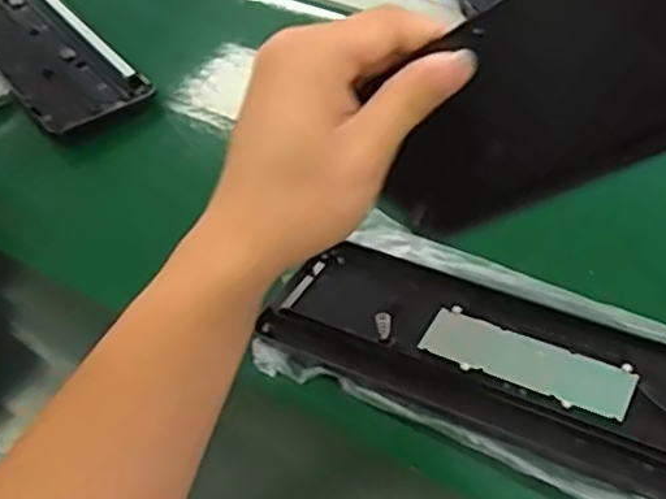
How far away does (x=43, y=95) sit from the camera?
0.767m

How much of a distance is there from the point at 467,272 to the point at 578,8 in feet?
0.914

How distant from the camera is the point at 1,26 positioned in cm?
85.7

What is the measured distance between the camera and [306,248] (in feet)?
1.097

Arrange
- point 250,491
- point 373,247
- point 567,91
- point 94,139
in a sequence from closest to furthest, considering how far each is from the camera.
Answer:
point 567,91 → point 250,491 → point 373,247 → point 94,139

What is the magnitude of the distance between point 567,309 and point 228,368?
0.257 metres

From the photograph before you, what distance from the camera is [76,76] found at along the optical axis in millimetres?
770

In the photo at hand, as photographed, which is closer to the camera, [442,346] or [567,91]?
[567,91]

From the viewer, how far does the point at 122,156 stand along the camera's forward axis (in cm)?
74.5

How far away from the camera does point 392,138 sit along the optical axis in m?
0.330

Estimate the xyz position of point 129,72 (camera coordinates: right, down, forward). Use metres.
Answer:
(-0.186, -0.165, 0.751)

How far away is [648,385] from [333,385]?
20.7cm

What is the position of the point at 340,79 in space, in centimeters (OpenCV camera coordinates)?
(0.4, -7.0, 32.2)

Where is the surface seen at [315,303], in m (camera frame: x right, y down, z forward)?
(-0.011, 0.040, 0.554)

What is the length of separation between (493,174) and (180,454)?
202 millimetres

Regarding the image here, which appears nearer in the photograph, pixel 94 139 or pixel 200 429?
pixel 200 429

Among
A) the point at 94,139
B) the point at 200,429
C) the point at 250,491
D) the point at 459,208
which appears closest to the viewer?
the point at 200,429

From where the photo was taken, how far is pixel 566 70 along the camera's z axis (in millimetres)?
308

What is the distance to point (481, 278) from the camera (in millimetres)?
533

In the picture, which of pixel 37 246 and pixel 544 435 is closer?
pixel 544 435

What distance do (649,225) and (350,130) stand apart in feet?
1.097

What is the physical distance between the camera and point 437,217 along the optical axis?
1.385 feet

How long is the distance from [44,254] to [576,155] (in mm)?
548
